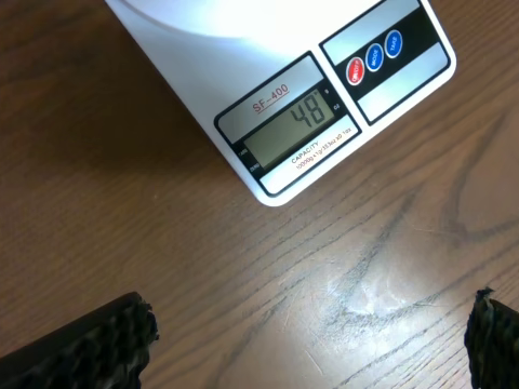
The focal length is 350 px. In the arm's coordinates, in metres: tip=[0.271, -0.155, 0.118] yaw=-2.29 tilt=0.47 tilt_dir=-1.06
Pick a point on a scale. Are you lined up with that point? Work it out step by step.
Scale: at (294, 75)
Where the gripper would land: (276, 246)
Error right in the picture ≈ 0.007 m
Error up in the picture ≈ 0.099 m
Picture right, in the arm's axes = (cos(yaw), sin(yaw)) = (cos(-2.29), sin(-2.29)) = (-0.659, -0.752)
Picture up, in the arm's axes = (-sin(yaw), cos(yaw)) = (0.752, -0.659)
Move = error right × picture right + error up × picture up = 0.007 × (-0.659, -0.752) + 0.099 × (0.752, -0.659) = (0.070, -0.071) m
Target = tip + move = (0.271, -0.155) + (0.070, -0.071) = (0.341, -0.226) m
Distance to move = √(0.070² + (-0.071)²) = 0.100 m
Lined up (within 0.02 m)? 0.100 ≥ 0.02, so no
